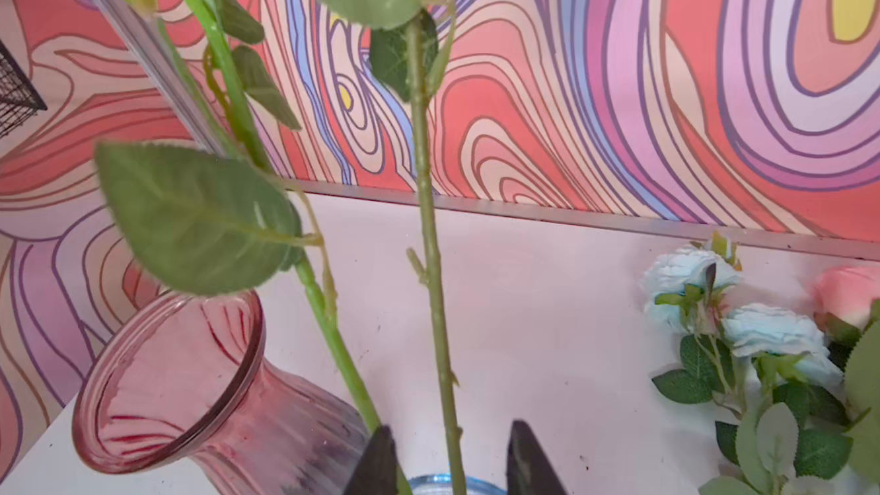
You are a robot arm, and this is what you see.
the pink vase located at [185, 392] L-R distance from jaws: 15.1 centimetres to the left
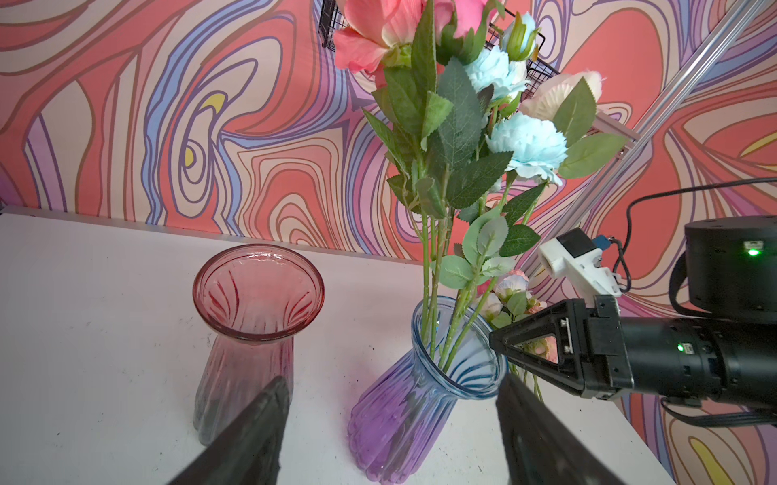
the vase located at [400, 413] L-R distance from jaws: 1.2 centimetres to the right
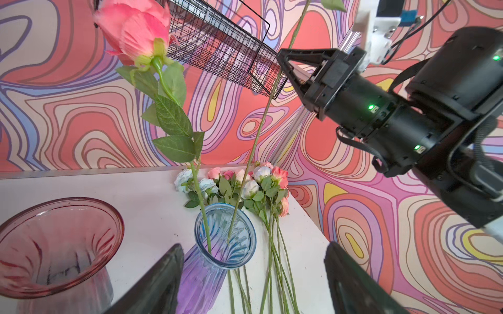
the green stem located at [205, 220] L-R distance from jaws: 7.1 centimetres to the left
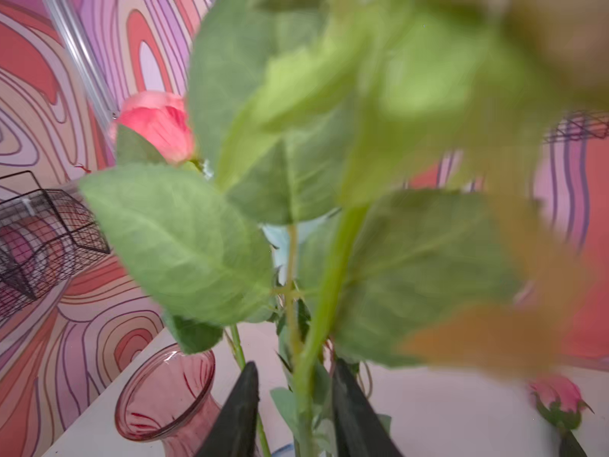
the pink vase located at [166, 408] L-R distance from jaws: 13.7 centimetres to the left
